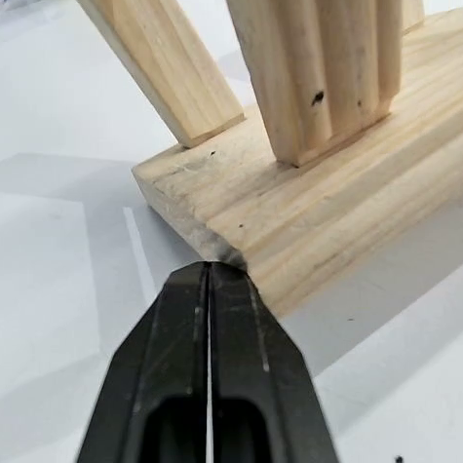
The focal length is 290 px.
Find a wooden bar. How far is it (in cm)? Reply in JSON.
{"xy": [147, 29], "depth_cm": 12.1}
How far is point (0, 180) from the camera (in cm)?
22.1
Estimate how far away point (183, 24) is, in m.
0.13
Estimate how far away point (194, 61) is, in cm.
13.2
